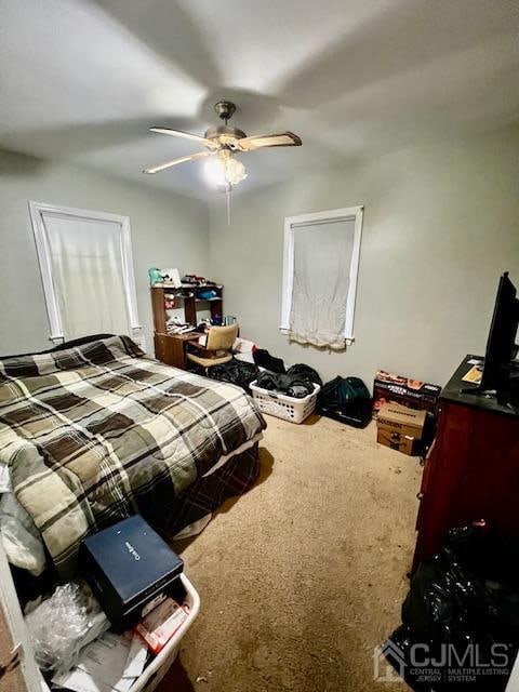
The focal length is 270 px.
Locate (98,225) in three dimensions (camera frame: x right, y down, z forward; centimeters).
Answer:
(-168, -126, 282)

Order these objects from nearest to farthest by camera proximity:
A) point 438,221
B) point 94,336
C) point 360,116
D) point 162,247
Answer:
point 360,116
point 438,221
point 94,336
point 162,247

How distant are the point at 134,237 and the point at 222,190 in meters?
1.20

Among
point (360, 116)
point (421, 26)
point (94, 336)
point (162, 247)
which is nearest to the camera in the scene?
point (421, 26)

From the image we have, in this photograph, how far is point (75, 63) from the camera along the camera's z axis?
4.49 feet

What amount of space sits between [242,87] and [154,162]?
1.35 meters

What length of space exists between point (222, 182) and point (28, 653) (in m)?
2.19

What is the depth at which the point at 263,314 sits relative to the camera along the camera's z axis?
359 cm

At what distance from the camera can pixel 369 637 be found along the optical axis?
110 cm

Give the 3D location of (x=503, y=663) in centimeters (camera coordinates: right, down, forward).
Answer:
(75, 97, 82)

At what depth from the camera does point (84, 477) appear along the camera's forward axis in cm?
114

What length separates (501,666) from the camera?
0.82 metres

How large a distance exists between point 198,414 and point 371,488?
1.32 m

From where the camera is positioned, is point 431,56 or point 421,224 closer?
point 431,56

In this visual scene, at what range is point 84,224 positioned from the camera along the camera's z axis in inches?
107

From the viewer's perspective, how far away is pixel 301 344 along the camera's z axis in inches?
131

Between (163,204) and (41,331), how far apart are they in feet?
6.45

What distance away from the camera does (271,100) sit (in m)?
1.66

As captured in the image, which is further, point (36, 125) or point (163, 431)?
point (36, 125)

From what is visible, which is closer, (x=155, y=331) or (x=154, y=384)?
(x=154, y=384)

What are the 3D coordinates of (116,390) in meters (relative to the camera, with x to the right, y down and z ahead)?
(-1.03, 0.32, 1.94)

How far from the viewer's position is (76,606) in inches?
35.0

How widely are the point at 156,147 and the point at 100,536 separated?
8.84ft
